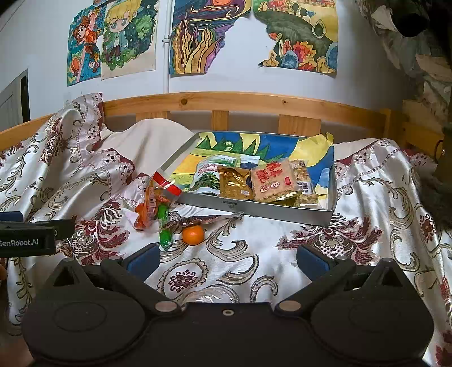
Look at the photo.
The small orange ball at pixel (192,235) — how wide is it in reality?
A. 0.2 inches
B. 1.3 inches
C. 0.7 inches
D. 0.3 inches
B

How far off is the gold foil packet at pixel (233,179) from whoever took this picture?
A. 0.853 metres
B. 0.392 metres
B

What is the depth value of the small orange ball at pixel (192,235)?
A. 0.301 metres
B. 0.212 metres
A

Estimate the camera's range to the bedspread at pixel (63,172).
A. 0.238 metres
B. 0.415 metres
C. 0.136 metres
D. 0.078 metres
B

